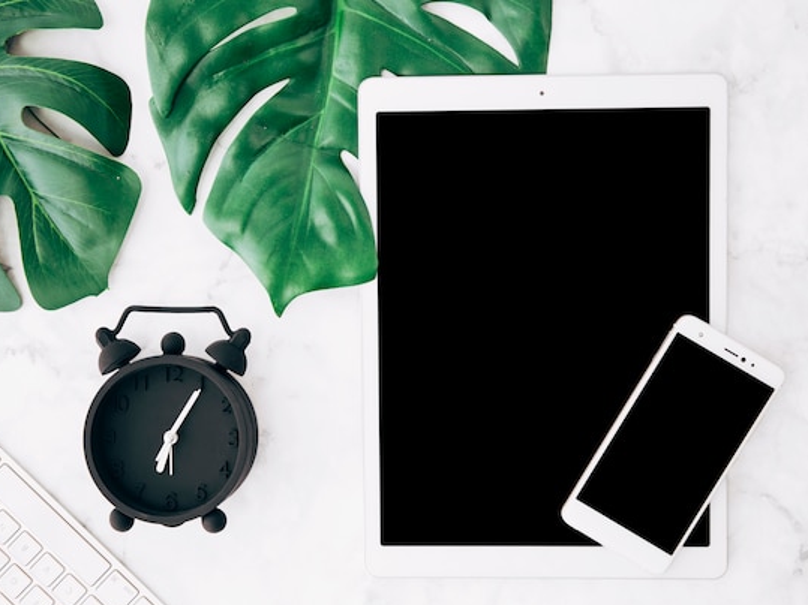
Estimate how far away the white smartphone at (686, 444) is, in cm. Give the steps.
Opposite edges: (734, 339), (607, 549)
Physical span across the view ~ 20.5 cm
Span in the image = sqrt((734 - 607)**2 + (549 - 339)**2) = 245 px
Focal length ~ 850 px
Distance = focal length * physical span / span in the image = 850 * 20.5 / 245 = 71.1 cm
